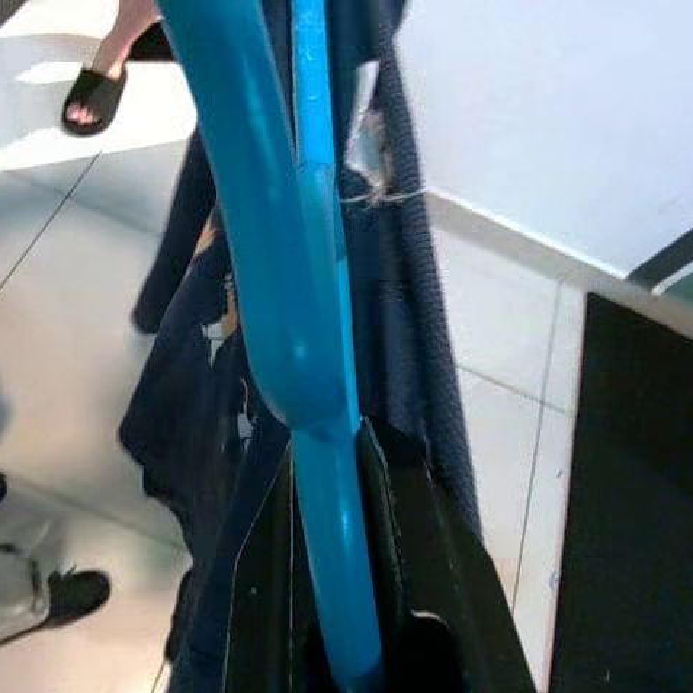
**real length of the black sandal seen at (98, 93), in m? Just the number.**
0.131

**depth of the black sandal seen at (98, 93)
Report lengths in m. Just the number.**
1.183

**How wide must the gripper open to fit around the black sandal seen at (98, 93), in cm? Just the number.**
9.0

